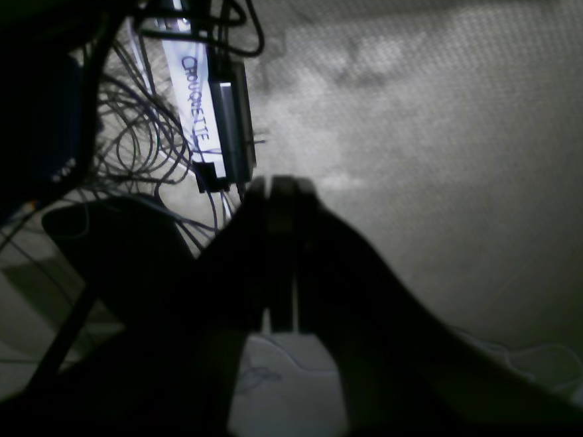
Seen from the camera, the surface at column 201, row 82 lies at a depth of 0.58 m.
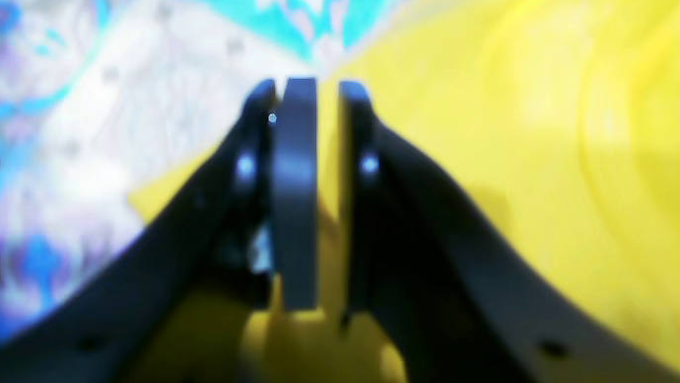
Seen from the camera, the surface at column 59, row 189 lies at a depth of 0.21 m.
